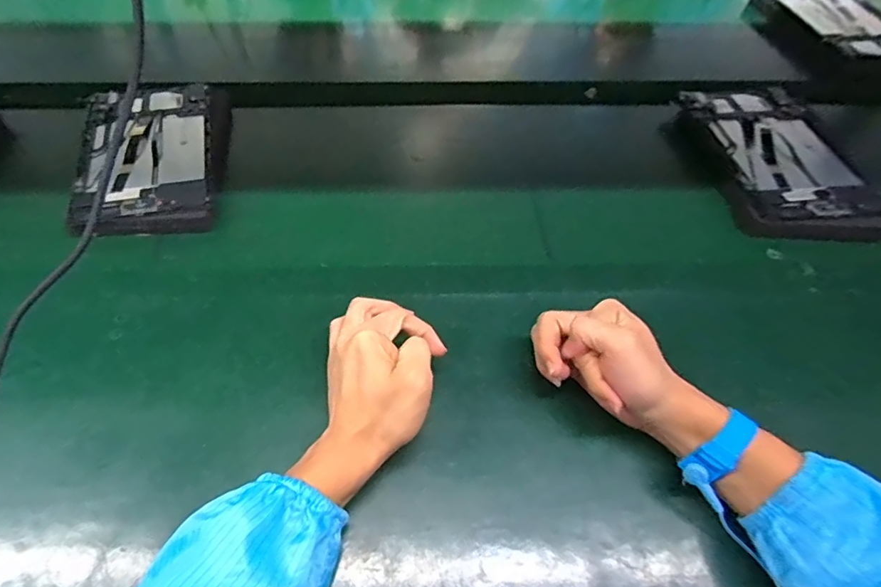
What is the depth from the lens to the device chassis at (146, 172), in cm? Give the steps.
Edges: (79, 159), (227, 159)
True size across the view ~ 18.3 cm
Size in pixels = 227 - 79 = 148 px
Focal length ~ 490 px
Distance from the camera = focal length * true size / size in pixels = 490 * 18.3 / 148 = 60.6 cm
